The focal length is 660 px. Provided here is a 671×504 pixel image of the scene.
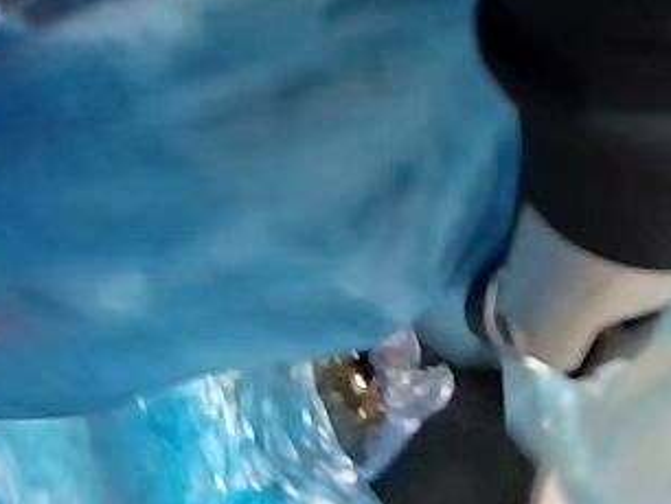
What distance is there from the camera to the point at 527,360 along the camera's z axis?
110 mm

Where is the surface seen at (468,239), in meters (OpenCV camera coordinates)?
(0.021, -0.002, 0.103)

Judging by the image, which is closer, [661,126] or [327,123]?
[661,126]

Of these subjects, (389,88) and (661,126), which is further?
(389,88)

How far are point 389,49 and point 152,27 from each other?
0.135ft

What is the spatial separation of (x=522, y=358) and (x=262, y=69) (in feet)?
0.213

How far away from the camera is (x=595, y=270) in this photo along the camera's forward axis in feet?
0.261

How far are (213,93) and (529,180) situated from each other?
59 mm

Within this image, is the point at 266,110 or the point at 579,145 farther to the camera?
the point at 266,110

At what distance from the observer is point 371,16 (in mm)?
101

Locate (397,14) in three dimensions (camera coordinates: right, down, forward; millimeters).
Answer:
(10, -37, 99)

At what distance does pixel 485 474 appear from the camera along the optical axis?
31.6 cm

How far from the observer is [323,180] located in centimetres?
11.0

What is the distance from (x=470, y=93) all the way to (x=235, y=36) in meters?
0.040

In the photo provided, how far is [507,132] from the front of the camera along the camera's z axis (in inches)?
3.88

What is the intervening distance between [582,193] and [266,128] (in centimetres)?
5.8

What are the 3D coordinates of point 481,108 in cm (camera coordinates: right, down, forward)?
(2.3, -2.2, 9.9)

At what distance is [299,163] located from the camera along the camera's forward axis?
0.361ft

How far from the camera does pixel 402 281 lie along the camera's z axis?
0.379ft

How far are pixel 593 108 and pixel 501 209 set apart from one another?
46 mm

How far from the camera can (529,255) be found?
8.7 centimetres
